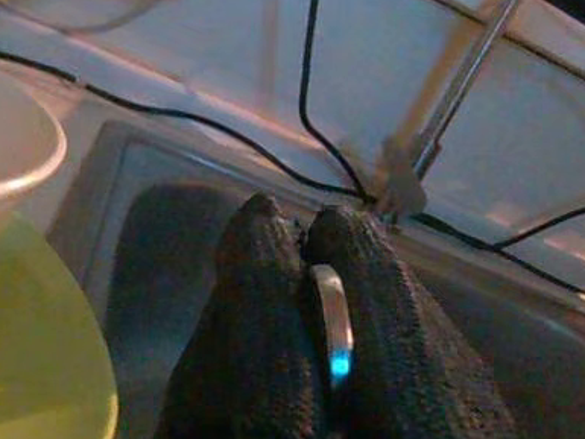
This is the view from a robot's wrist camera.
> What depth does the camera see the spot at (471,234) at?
65.4 centimeters
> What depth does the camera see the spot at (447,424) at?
6.0 centimeters
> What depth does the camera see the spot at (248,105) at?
56.5 centimeters
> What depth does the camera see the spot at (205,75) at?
54.7 centimeters
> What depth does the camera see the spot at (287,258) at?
8.0 centimeters
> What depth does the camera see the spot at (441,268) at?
56.1 centimeters
